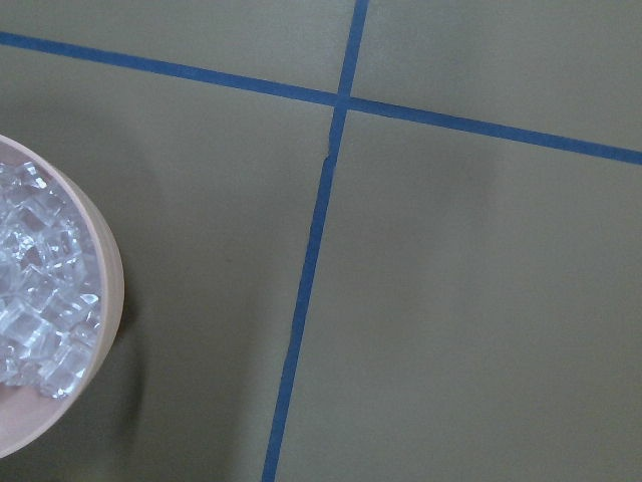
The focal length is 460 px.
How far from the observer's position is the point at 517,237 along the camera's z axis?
360 mm

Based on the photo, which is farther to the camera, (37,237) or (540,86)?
(540,86)

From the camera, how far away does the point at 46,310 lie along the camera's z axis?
0.30 metres

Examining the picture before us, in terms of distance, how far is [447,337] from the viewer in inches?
14.17

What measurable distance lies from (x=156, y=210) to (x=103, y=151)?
6.3 centimetres

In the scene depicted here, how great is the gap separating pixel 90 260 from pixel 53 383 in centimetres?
8.2

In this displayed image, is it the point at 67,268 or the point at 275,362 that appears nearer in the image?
the point at 67,268

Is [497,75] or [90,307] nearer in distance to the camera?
[90,307]

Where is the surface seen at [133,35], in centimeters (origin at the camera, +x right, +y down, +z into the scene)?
(-14.8, -16.0, 36.5)

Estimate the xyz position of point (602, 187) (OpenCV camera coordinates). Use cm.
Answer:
(21.8, -4.1, 36.1)

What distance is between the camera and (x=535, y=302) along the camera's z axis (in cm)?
36.0

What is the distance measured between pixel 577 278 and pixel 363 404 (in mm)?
192

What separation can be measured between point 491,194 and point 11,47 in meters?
0.40

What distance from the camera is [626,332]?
359mm

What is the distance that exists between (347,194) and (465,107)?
11.4 cm

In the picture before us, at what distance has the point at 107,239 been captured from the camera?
0.29m

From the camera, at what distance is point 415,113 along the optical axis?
0.36 m

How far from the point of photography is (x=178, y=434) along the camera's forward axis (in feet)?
1.18

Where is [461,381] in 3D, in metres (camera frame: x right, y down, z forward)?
(0.108, 0.110, 0.359)

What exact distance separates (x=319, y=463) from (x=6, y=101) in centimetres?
37.4

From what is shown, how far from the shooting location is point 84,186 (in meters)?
0.36
